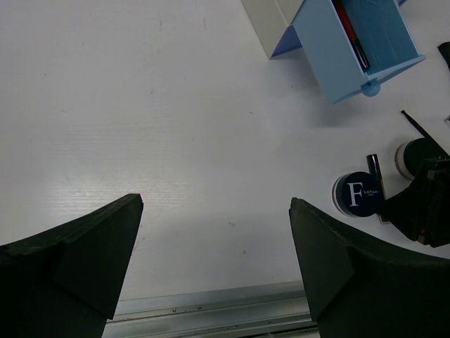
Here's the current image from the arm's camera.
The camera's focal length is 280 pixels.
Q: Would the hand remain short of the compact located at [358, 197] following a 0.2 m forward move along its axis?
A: no
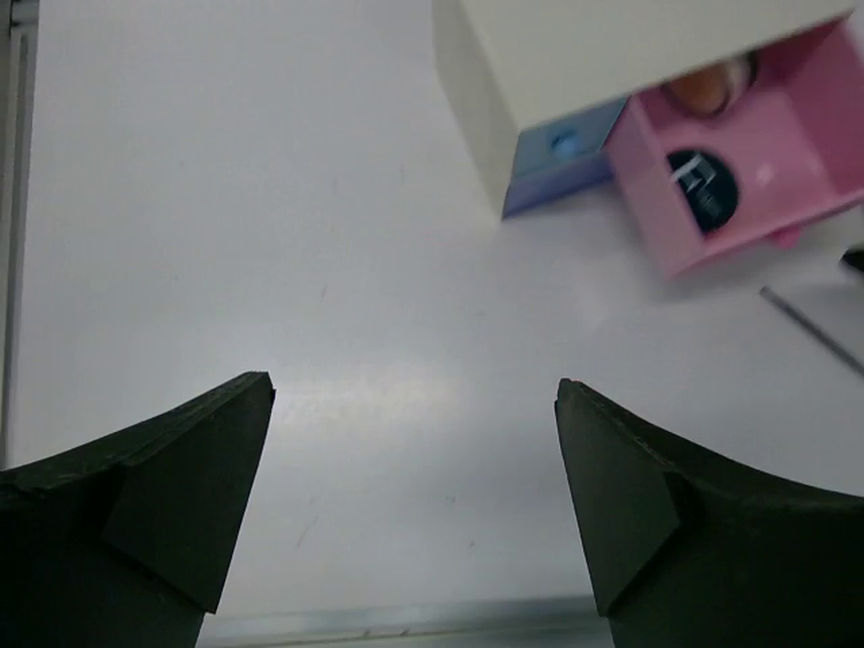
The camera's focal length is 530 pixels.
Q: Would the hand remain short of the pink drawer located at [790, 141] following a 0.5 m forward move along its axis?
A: no
